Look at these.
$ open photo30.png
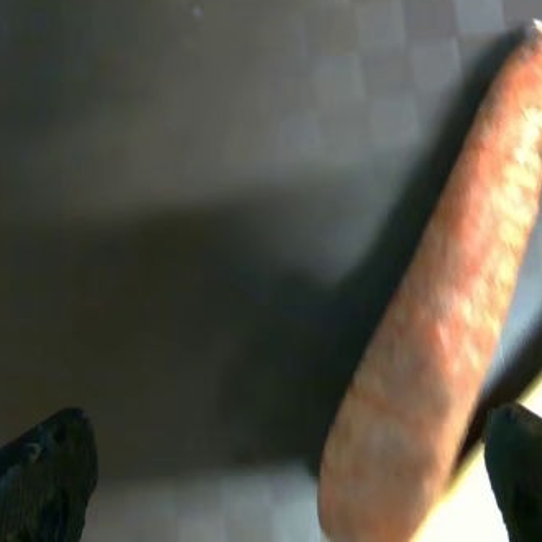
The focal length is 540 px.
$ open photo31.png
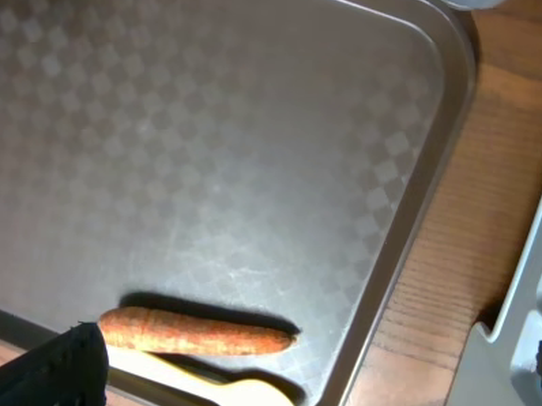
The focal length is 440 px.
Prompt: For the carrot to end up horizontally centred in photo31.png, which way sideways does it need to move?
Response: Right

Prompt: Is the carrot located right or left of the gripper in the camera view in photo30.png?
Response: Right

